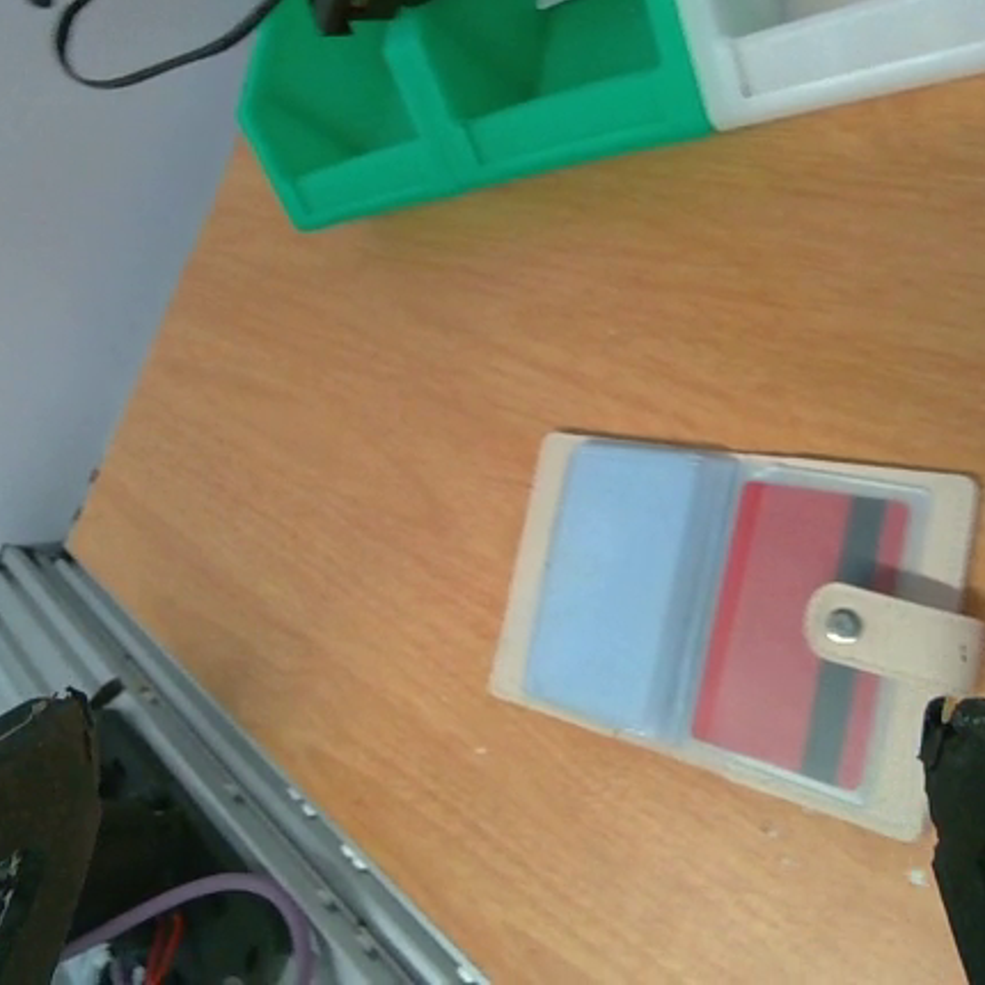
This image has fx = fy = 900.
[request] Quick one: lateral offset from the jaws to the card holder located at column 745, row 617?
[reply] Right 0.076 m
[request] Relative to the TCP, is the thin credit card located at column 775, row 704 off to the right?
[reply] Yes
